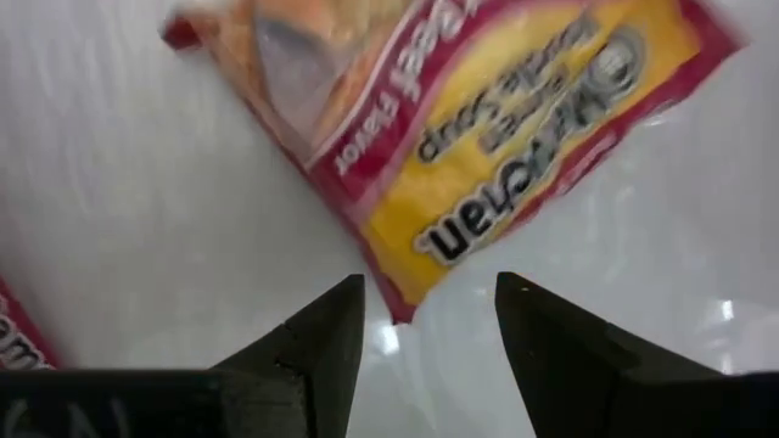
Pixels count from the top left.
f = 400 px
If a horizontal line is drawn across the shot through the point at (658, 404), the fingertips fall above it.
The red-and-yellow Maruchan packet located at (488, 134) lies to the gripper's right.
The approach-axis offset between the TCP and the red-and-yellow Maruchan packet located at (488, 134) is 1.4 centimetres.
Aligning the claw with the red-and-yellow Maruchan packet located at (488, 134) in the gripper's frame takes 1.6 centimetres to the right and 4.0 centimetres up.
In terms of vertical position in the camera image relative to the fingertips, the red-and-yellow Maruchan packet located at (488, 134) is further up.
